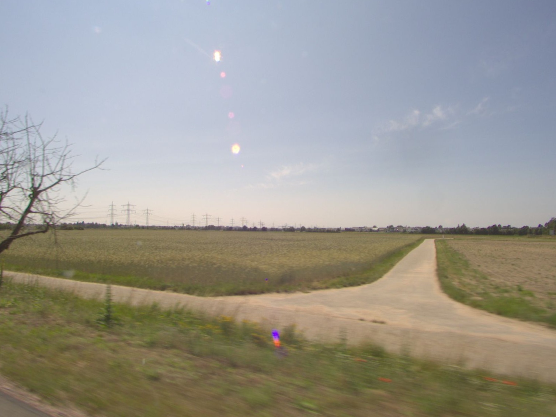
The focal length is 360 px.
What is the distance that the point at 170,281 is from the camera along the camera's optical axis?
15.8m

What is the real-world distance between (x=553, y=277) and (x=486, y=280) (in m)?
4.98

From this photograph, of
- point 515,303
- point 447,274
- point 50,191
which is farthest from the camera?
point 447,274

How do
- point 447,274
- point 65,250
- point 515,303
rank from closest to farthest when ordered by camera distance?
point 515,303 < point 447,274 < point 65,250

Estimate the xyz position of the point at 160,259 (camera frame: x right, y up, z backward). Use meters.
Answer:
(-5.97, -2.48, -17.95)

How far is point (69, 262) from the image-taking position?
64.4 feet

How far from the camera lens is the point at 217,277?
1512 cm

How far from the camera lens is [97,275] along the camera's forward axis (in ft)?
55.9

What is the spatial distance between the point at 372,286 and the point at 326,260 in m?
2.72

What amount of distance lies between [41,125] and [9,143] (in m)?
1.12

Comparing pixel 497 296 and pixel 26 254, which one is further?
pixel 26 254

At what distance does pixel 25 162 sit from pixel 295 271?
37.1 feet

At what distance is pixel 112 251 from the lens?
21.7 m

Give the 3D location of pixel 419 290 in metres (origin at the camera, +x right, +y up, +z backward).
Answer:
(6.13, -3.46, -16.25)

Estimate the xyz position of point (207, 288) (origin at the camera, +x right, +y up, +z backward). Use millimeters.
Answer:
(-2836, -3088, -14157)

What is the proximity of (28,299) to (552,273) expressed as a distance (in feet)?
88.7

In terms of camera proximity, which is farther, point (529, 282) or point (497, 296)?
point (529, 282)

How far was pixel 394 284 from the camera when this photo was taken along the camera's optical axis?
707 inches

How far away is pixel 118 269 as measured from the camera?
17805mm

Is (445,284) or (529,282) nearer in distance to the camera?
(445,284)

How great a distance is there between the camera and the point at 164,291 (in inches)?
567

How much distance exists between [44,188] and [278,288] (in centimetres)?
917

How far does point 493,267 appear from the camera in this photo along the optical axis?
2683cm
